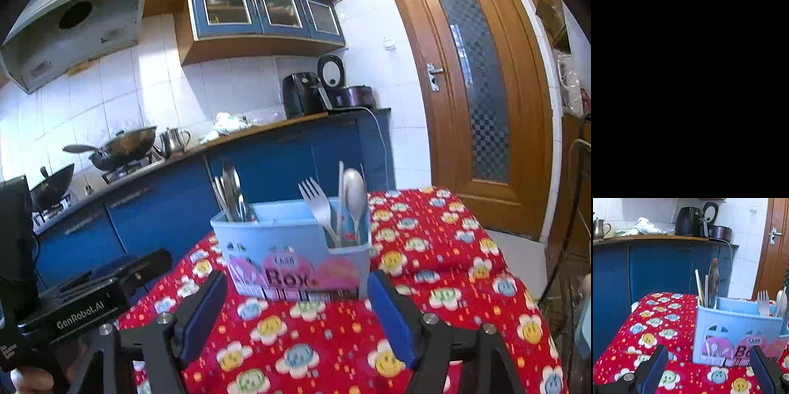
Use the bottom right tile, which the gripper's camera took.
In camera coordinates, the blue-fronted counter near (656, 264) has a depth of 74.2 centimeters.
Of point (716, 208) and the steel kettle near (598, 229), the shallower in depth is the steel kettle near (598, 229).
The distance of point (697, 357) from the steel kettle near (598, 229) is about 94.6 centimeters.
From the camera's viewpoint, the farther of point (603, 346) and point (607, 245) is point (603, 346).
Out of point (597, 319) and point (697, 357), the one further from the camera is point (597, 319).
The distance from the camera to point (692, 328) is 35.9 centimeters.
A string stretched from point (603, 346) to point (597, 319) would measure 14.5 centimeters.
